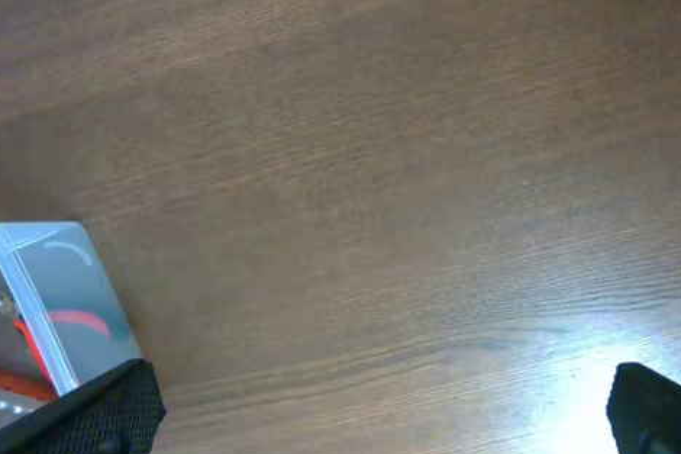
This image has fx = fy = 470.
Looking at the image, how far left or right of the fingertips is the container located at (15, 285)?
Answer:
left: 21.2cm
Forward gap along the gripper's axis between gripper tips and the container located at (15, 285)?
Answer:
~15.4cm
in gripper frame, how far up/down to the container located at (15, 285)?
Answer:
down: 7.9cm
